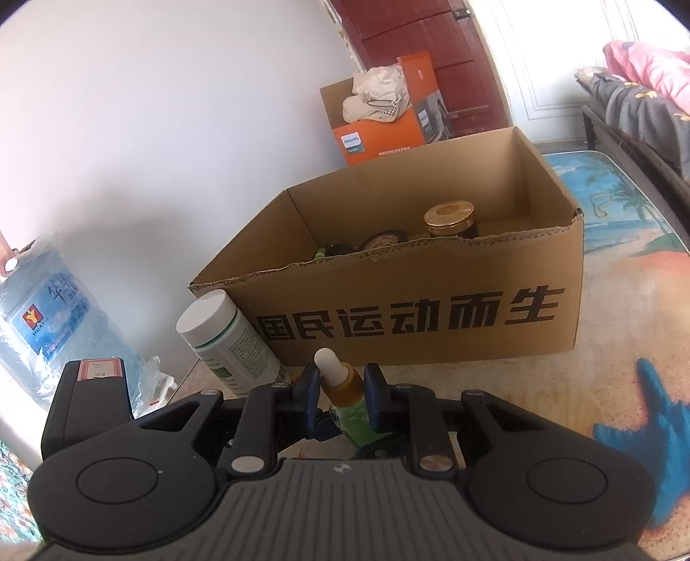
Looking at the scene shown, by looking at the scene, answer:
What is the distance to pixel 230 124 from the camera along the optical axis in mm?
987

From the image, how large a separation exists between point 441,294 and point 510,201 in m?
0.221

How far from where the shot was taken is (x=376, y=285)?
19.5 cm

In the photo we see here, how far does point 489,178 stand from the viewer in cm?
31.6

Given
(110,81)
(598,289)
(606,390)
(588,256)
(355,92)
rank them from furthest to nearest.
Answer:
(355,92) → (110,81) → (588,256) → (598,289) → (606,390)

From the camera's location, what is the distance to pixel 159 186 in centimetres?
79.7

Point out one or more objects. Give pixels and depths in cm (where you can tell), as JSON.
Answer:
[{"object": "orange box", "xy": [380, 125], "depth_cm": 119.2}, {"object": "open box", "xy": [431, 311], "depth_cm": 19.7}, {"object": "tape roll", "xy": [384, 240]}, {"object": "blue water jug", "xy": [48, 328]}, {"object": "gold-lidded jar", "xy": [451, 220], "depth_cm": 30.4}]

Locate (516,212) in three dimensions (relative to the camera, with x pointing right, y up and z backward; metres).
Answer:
(0.202, 0.096, -0.328)

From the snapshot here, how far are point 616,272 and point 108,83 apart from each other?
3.848 ft

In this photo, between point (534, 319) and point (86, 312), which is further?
point (86, 312)

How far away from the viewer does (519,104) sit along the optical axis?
1436 mm

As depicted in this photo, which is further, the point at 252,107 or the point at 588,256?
the point at 252,107

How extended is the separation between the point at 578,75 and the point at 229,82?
1.300m

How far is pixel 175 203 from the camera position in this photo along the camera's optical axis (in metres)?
0.845

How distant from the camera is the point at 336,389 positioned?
12.9cm

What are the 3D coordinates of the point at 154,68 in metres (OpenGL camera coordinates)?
(-0.606, 0.729, -0.712)

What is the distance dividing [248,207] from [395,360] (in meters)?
0.978

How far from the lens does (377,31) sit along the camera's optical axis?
4.813 ft
